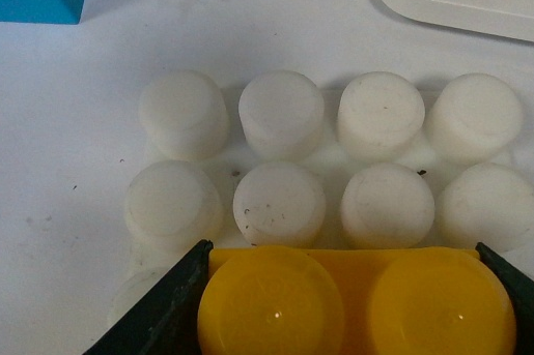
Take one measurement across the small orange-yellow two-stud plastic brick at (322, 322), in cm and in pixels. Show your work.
Physical span ≈ 5.5 cm
Edges: (198, 322), (514, 324)
Span in the image = sqrt((514 - 198)^2 + (324 - 322)^2) = 316 px
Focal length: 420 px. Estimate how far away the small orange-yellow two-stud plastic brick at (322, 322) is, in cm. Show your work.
Depth = focal length * physical span / span in the image = 420 * 5.5 / 316 = 7.3 cm
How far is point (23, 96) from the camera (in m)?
0.133
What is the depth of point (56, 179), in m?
0.126
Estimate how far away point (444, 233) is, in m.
0.116
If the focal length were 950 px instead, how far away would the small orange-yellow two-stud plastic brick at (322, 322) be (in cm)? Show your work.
Depth = focal length * physical span / span in the image = 950 * 5.5 / 316 = 16.5 cm
